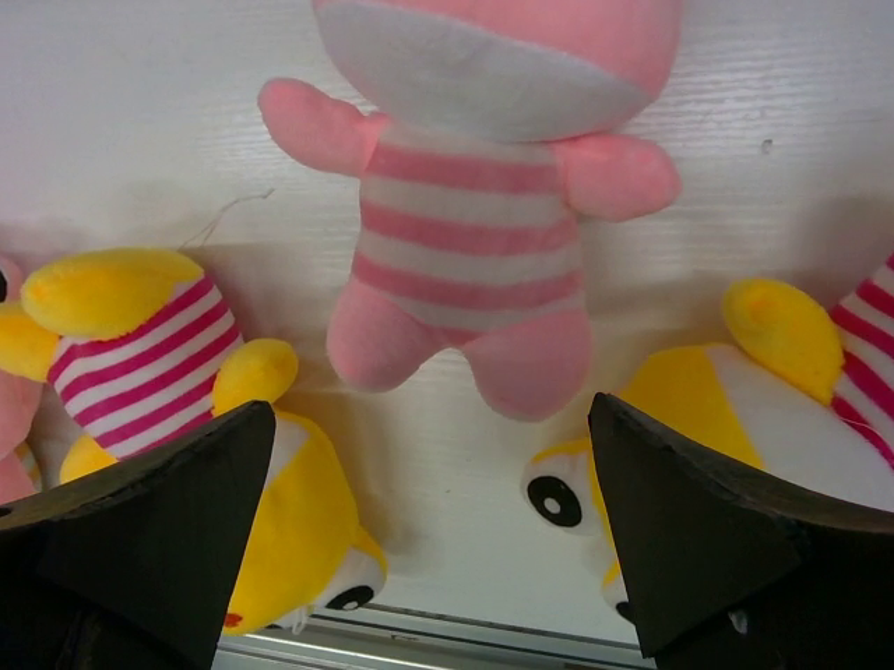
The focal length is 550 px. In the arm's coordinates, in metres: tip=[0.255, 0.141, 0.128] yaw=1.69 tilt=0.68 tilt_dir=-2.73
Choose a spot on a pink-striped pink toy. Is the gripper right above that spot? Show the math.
Pink-striped pink toy: at (500, 97)
Going straight down, the gripper lands at: (463, 367)
Offset right in the image: about 0.015 m
Offset up in the image: about 0.082 m
Image right, in the arm's axes = (cos(yaw), sin(yaw)) = (cos(1.69), sin(1.69)) = (-0.119, 0.993)
Image up, in the arm's axes = (-sin(yaw), cos(yaw)) = (-0.993, -0.119)
Move = offset right * image right + offset up * image up = 0.015 * (-0.119, 0.993) + 0.082 * (-0.993, -0.119) = (-0.083, 0.005) m
New position = tip + move = (0.255, 0.141) + (-0.083, 0.005) = (0.172, 0.146) m
Length of the move = sqrt((-0.083)^2 + 0.005^2) = 0.083 m
Lined up (within 0.02 m)? 0.083 >= 0.02, so no
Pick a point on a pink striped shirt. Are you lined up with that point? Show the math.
Pink striped shirt: at (863, 314)
Going straight down, the gripper lands at: (463, 367)
Offset right in the image: about 0.122 m
Offset up in the image: about 0.020 m
Image right, in the arm's axes = (cos(yaw), sin(yaw)) = (cos(1.69), sin(1.69)) = (-0.119, 0.993)
Image up, in the arm's axes = (-sin(yaw), cos(yaw)) = (-0.993, -0.119)
Move = offset right * image right + offset up * image up = 0.122 * (-0.119, 0.993) + 0.020 * (-0.993, -0.119) = (-0.034, 0.119) m
New position = tip + move = (0.255, 0.141) + (-0.034, 0.119) = (0.221, 0.260) m
Length of the move = sqrt((-0.034)^2 + 0.119^2) = 0.124 m
Lined up (within 0.02 m)? 0.124 >= 0.02, so no
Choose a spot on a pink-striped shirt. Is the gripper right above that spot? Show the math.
Pink-striped shirt: at (134, 390)
Going straight down, the gripper lands at: (463, 367)
Offset right in the image: about -0.131 m
Offset up in the image: about -0.014 m
Image right, in the arm's axes = (cos(yaw), sin(yaw)) = (cos(1.69), sin(1.69)) = (-0.119, 0.993)
Image up, in the arm's axes = (-sin(yaw), cos(yaw)) = (-0.993, -0.119)
Move = offset right * image right + offset up * image up = -0.131 * (-0.119, 0.993) + (-0.014) * (-0.993, -0.119) = (0.029, -0.128) m
New position = tip + move = (0.255, 0.141) + (0.029, -0.128) = (0.284, 0.013) m
Length of the move = sqrt(0.029^2 + (-0.128)^2) = 0.131 m
Lined up (within 0.02 m)? 0.131 >= 0.02, so no
